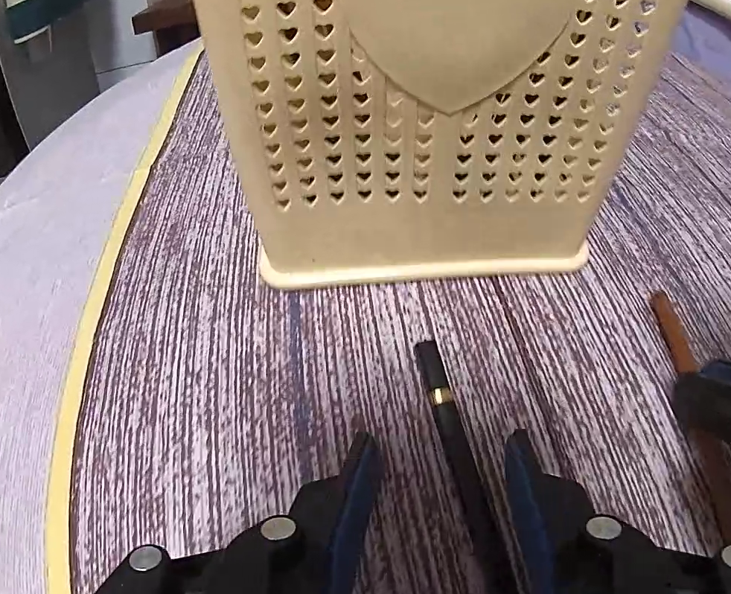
How much further away from here is the point at (235, 70) than the point at (544, 560) (centimeters)? Roughly is fine. Just the number.
4
How much further away from here is the point at (324, 351) than the point at (446, 87) (centimeters)? Roughly is fine. Just the number.
4
How much further away from here is the point at (496, 151) than the point at (453, 539) (centimeters)? Roughly is fine. Just the number.
2
What is the true 3D distance from the point at (235, 70) to the point at (453, 539) (centimeters)? Roughly is fine. Just the number.
14
Using depth, how far is the point at (544, 560) from the point at (324, 351) (centimeters)? Roughly is fine. Just the number.
10
Estimate the real-world distance between the point at (496, 151) and the point at (446, 87). Use centimeters. Roughly is fine. Just the number.
3
How far is the point at (454, 126) from me, looking through this camera (centimeters)? Roughly is fine. Just the number.
12
